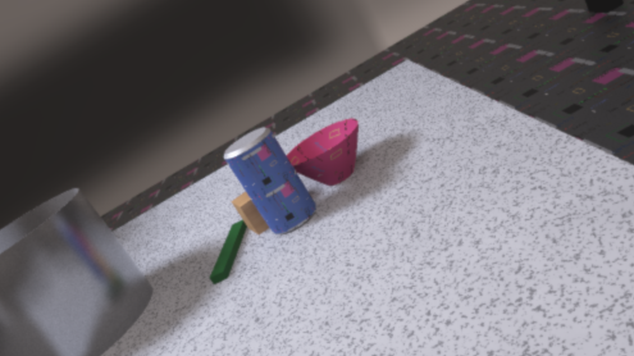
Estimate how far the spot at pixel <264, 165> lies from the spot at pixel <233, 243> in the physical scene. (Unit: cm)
13.2 cm
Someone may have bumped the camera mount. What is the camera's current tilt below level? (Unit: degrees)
17°
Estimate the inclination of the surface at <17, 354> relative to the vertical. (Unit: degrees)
1°
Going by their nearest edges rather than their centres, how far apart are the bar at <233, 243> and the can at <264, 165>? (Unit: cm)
5.4 cm
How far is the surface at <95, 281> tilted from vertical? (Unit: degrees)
1°
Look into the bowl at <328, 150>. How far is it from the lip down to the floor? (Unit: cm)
5.6 cm
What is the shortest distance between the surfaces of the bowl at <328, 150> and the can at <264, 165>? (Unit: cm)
0.8 cm
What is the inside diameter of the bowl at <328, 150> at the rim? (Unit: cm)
11.1 cm
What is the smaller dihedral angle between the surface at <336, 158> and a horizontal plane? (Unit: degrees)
59°
